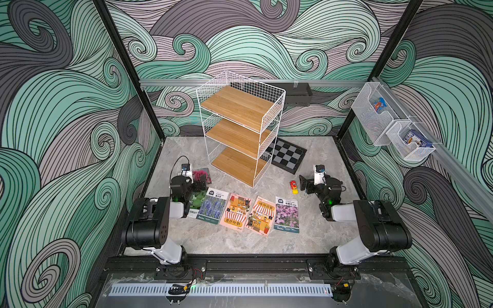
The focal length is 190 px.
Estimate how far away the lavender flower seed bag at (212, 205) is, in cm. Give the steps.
Edges: (207, 222), (216, 188)
Actual span ~ 17.2 cm
Span in the image = sqrt((216 - 207)**2 + (222 - 188)**2) = 35 px
Depth = focal length * actual span / span in the image = 190 * 17.2 / 35 = 93.4 cm
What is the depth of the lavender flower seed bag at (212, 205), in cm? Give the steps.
Edges: (201, 202), (224, 208)
Actual span ~ 12.2 cm
Span in the image = sqrt((224 - 201)**2 + (208 - 202)**2) = 24 px
Depth = focal length * actual span / span in the image = 190 * 12.2 / 24 = 96.6 cm
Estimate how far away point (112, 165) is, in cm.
80.9
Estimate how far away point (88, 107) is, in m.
0.682
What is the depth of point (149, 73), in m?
0.953
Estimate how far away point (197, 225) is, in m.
0.867
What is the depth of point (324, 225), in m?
0.864
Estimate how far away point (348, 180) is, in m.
1.024
